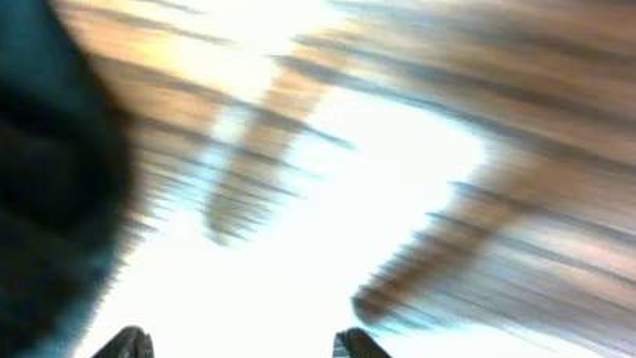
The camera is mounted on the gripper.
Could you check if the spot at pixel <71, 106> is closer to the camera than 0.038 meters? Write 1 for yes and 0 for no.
0
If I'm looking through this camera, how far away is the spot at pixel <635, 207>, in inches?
2.8 inches
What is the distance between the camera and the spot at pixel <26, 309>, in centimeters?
11.5 centimeters
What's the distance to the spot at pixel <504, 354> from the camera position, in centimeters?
9.6 centimeters
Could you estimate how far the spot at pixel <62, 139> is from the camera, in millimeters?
92 millimeters
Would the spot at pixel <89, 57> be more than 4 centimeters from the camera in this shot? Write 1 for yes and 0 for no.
1
